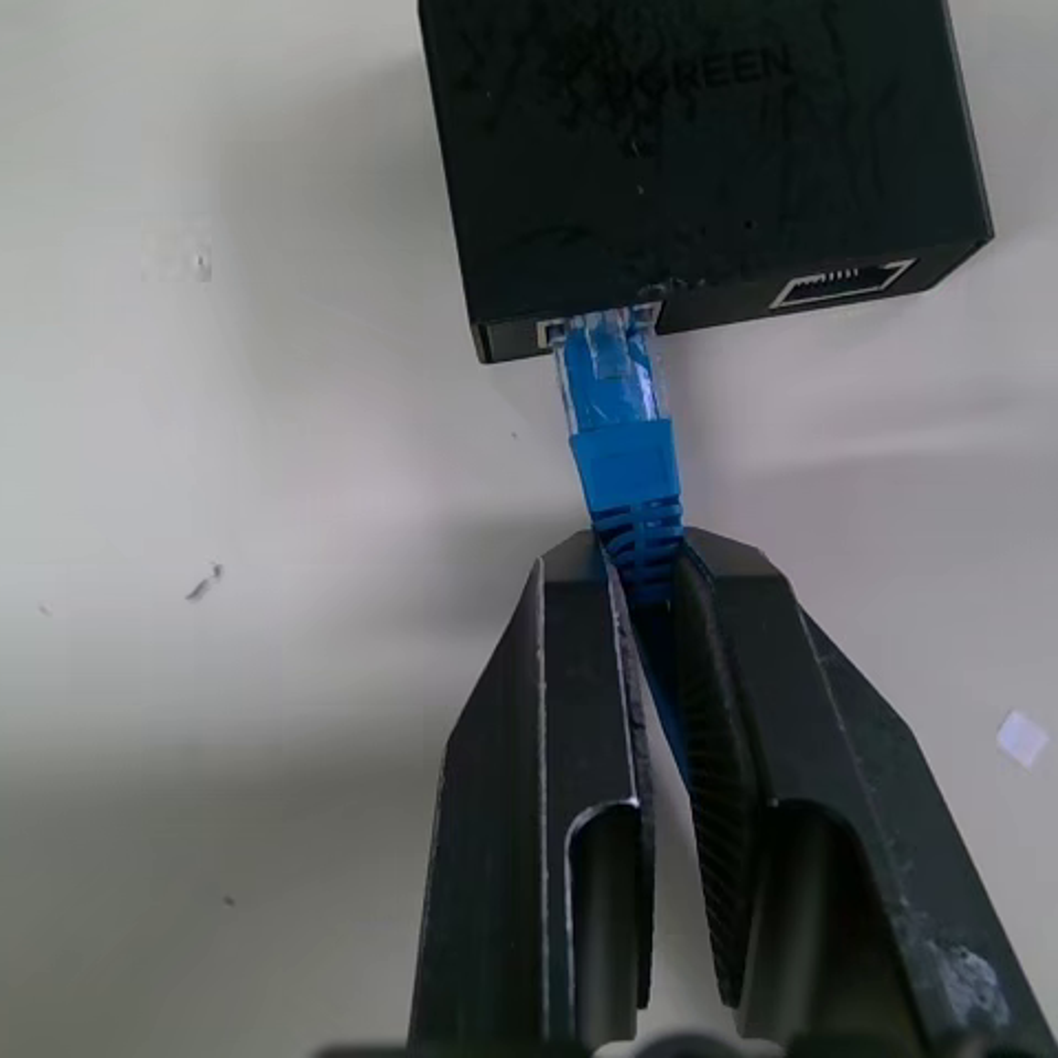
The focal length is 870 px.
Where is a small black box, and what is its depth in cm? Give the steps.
Location: (708, 164)
Opposite edges: (447, 183), (965, 98)
Size in pixels = √((965 − 447)² + (183 − 98)²) = 525 px
Actual size ≈ 5.2 cm
Distance = focal length × actual size / size in pixels = 870 × 5.2 / 525 = 8.6 cm
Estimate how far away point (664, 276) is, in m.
0.08
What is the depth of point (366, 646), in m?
0.10
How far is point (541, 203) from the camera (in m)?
0.08
